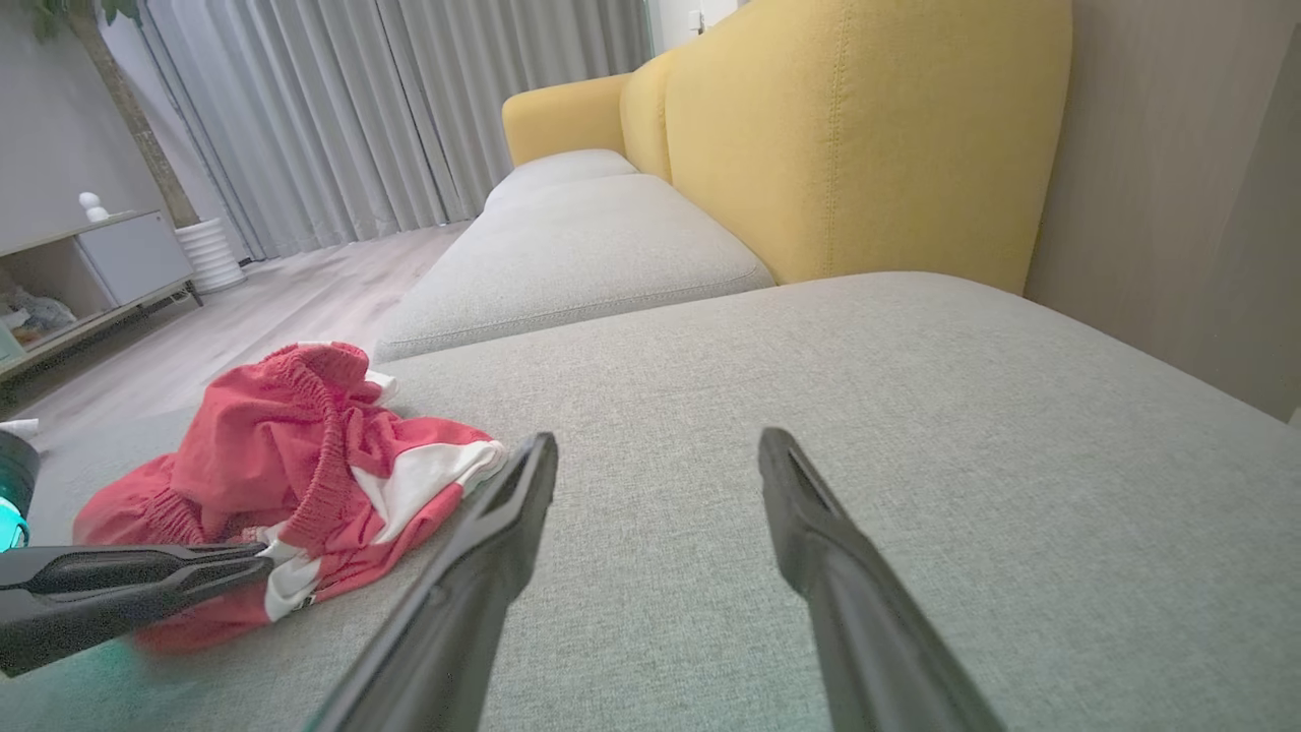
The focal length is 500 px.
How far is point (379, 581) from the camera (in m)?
0.22
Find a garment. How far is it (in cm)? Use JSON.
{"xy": [304, 456], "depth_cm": 22.1}
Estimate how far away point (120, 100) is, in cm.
231.1
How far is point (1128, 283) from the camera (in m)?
0.55
